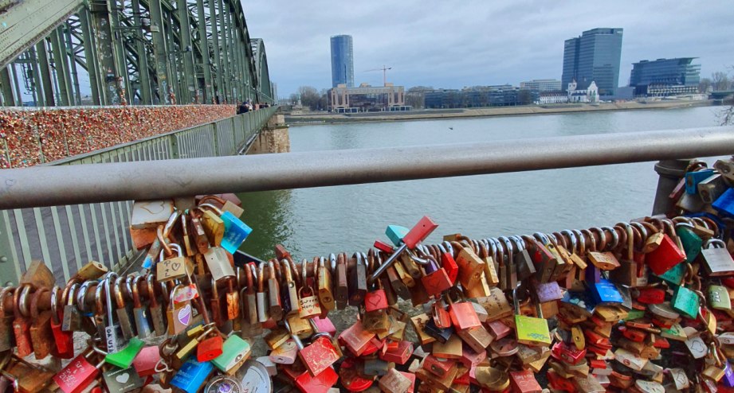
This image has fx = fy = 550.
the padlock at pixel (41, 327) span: 7.5 cm
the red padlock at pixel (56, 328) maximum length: 8.0 cm
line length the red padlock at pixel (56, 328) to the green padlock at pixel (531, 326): 54.9 cm
